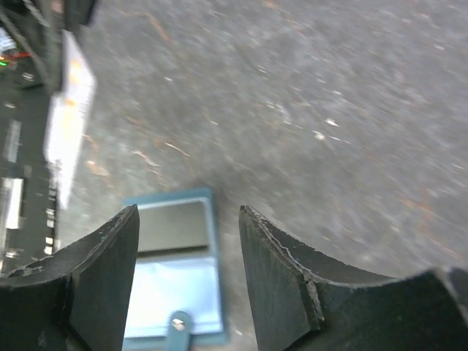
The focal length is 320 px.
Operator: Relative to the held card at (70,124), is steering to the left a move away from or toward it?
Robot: toward
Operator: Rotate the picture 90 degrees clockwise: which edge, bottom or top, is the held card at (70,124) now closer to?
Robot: top
